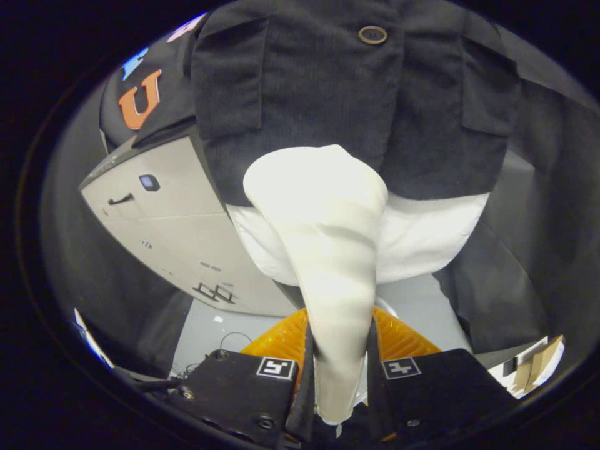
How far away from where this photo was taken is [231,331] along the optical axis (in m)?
0.961

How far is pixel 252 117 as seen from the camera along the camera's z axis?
145mm

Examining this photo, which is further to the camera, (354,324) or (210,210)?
(210,210)

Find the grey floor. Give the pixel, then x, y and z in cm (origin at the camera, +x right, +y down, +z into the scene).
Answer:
(414, 303), at (55.3, 46.4, 82.3)

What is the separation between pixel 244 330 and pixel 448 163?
119.7cm

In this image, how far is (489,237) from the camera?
52.2 cm

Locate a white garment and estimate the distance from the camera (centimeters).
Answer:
[426,237], 20.8 centimeters

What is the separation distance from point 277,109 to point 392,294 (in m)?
1.036

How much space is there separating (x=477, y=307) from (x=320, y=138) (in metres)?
1.001

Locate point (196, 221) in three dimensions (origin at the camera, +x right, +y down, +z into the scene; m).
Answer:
(-0.189, -0.007, 0.328)

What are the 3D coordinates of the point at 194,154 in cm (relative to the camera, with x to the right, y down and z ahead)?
(-14.1, -10.0, 21.4)

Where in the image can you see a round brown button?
(372, 35)

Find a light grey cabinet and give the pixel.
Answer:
[170, 231]

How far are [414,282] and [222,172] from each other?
106.5cm

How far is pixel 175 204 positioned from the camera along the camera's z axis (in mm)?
293

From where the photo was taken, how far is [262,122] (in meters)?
0.148

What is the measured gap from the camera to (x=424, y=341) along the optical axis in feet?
0.231

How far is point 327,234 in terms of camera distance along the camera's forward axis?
0.117 metres

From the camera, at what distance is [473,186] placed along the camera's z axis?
0.500 feet

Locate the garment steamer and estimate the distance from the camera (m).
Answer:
(320, 250), 0.115 m

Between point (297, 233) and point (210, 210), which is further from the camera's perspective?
point (210, 210)

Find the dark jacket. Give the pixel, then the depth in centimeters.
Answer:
(345, 100), 12.7 centimeters

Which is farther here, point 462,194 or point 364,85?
point 462,194
